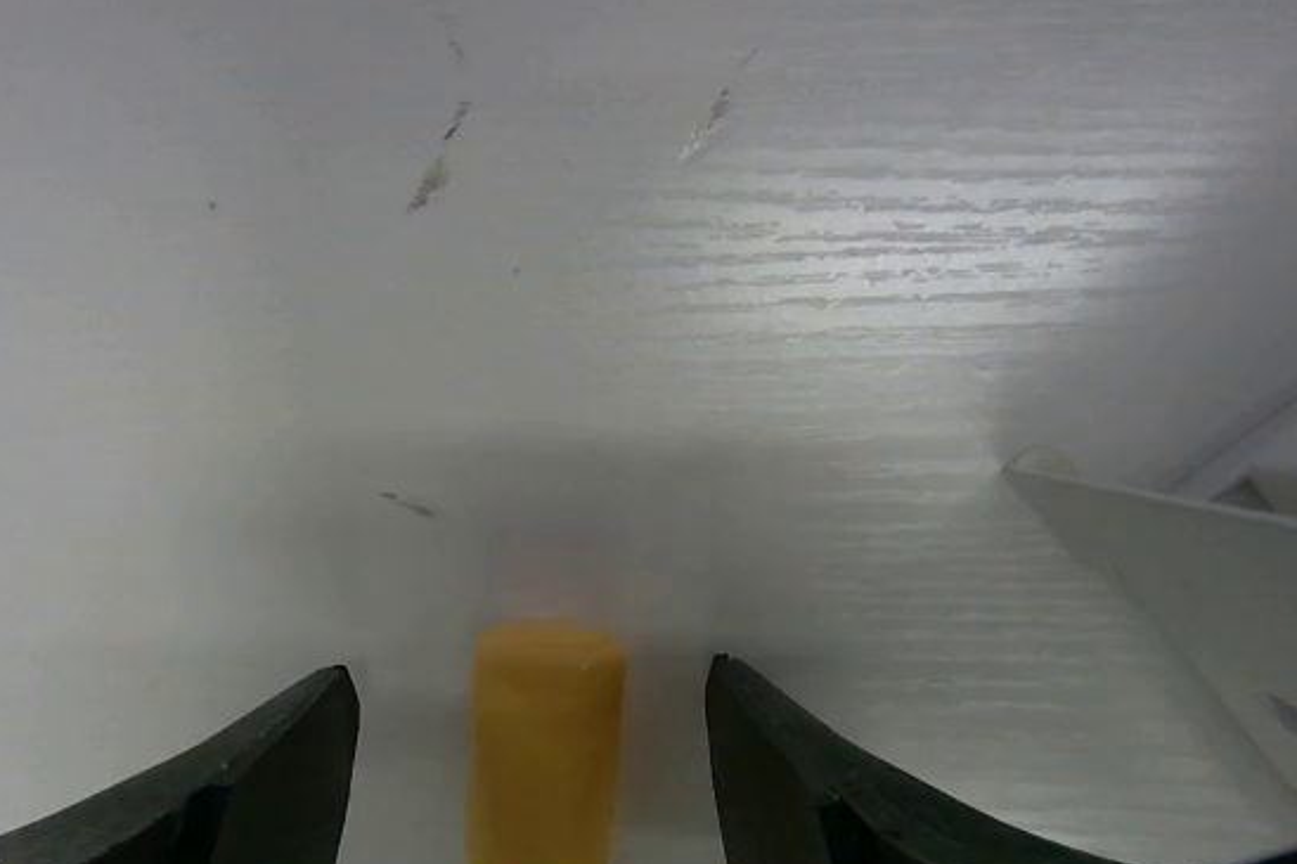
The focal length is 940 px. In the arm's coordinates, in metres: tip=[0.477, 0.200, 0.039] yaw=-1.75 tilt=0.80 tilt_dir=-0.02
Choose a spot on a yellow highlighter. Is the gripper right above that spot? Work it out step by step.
Yellow highlighter: at (550, 680)
Going straight down, the gripper lands at: (530, 683)
Gap right in the picture ≈ 0.004 m
Gap up in the picture ≈ 0.001 m
Picture right, in the arm's axes = (cos(yaw), sin(yaw)) = (cos(-1.75), sin(-1.75)) = (-0.178, -0.984)
Picture up, in the arm's axes = (-sin(yaw), cos(yaw)) = (0.984, -0.178)
Move = gap right × picture right + gap up × picture up = 0.004 × (-0.178, -0.984) + 0.001 × (0.984, -0.178) = (0.000, -0.004) m
Goal = tip + move = (0.477, 0.200) + (0.000, -0.004) = (0.477, 0.196) m
Distance to move = √(0.000² + (-0.004)²) = 0.004 m
Lined up (within 0.02 m)? 0.004 < 0.02, so yes
